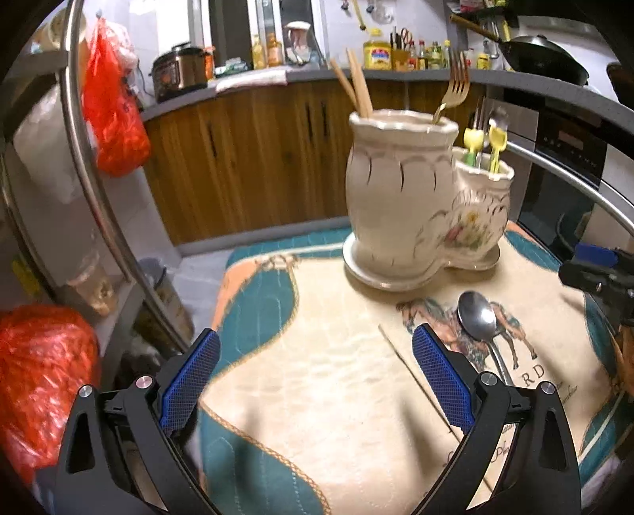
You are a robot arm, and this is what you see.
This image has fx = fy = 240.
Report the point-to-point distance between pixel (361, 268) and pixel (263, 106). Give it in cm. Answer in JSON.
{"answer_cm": 88.0}
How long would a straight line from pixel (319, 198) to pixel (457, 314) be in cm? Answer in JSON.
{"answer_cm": 97.4}
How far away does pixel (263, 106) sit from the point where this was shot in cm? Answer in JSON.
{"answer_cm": 80.0}
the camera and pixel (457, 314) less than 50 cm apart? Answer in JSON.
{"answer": true}
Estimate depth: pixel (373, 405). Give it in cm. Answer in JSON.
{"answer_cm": 14.4}
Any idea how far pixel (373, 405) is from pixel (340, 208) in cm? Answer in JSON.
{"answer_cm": 106.7}
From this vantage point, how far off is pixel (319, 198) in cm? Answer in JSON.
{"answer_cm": 109.8}
